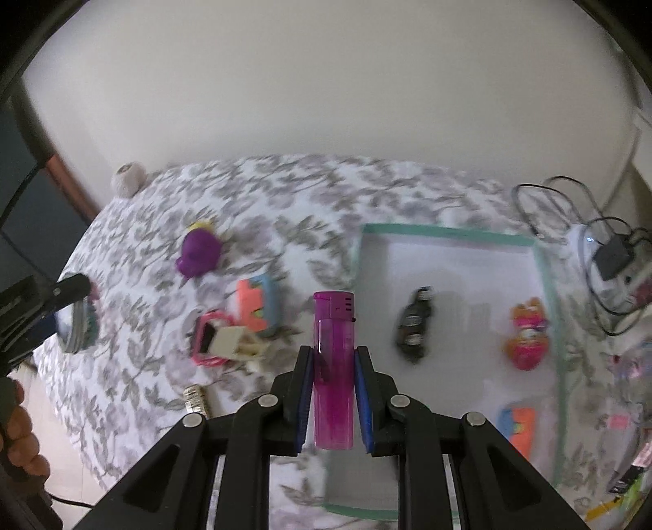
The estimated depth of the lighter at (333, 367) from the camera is 0.114 m.
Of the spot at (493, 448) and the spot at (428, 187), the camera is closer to the spot at (493, 448).
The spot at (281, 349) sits 0.249 m from the camera.
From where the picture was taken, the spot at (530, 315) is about 0.193 m away.
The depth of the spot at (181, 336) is 0.272 m.
